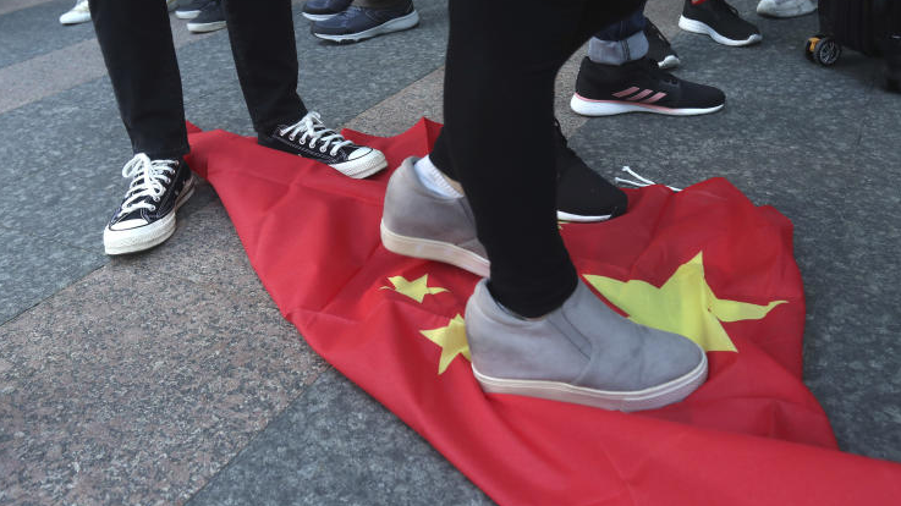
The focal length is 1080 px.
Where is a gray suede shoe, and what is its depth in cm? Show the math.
Pixel: (581, 355)
Endpoints: (466, 335), (706, 374)
Span in the image = √((706 - 466)² + (374 - 335)²) = 243 px
True span ≈ 24.3 cm
Depth = focal length × true span / span in the image = 1080 × 24.3 / 243 = 108.0 cm
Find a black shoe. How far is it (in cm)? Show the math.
Pixel: (639, 91)
Endpoints: (575, 84), (725, 98)
Span in the image = √((725 - 575)² + (98 - 84)²) = 151 px
True span ≈ 24.7 cm
Depth = focal length × true span / span in the image = 1080 × 24.7 / 151 = 176.7 cm
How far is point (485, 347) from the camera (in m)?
1.09
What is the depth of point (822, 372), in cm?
114.2
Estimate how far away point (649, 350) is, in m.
1.10
